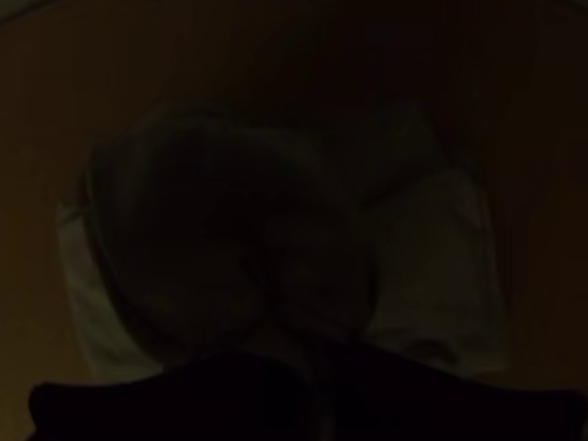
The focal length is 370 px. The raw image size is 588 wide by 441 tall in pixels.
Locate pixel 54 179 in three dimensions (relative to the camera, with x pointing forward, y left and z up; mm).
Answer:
(235, 184, 34)

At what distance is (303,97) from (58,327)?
0.855ft

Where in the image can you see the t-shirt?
[437, 263]

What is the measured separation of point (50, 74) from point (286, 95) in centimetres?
20.3

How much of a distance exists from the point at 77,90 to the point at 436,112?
0.990ft

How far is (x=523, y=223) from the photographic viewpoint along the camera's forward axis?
306 millimetres

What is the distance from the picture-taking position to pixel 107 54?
24.8cm

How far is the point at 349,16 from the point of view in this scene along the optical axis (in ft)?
0.941

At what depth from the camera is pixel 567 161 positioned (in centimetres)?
32.7

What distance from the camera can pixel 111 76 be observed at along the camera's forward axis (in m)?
0.248

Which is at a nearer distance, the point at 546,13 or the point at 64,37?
the point at 64,37

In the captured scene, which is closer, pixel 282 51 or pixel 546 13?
pixel 282 51

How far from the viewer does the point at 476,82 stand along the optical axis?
0.307m

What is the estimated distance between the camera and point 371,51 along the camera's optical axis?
0.943 feet

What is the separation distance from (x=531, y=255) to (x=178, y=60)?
1.200 ft

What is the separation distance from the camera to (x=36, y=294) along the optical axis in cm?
22.7

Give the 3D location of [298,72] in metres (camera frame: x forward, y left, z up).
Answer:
(0.274, -0.003, 0.118)
